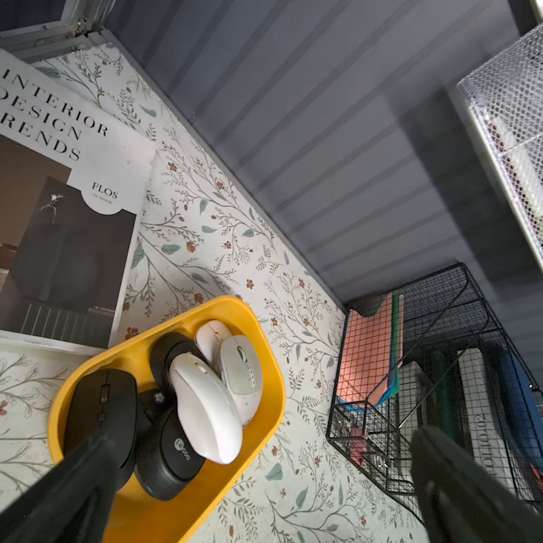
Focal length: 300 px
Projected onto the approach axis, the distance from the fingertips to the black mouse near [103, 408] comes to 5.1 in.
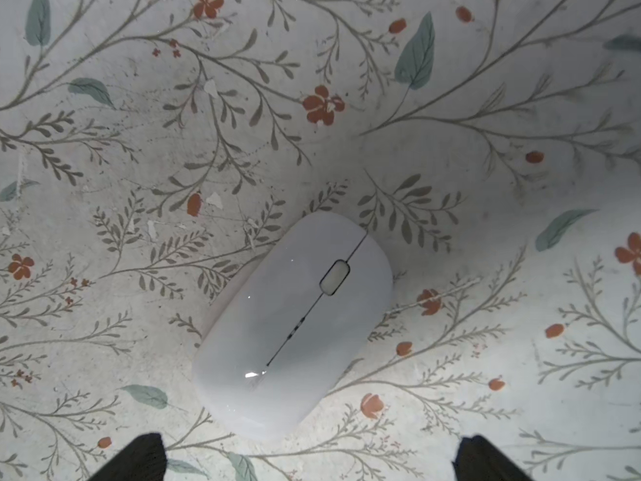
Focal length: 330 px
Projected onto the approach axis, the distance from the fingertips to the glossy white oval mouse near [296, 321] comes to 2.1 in.
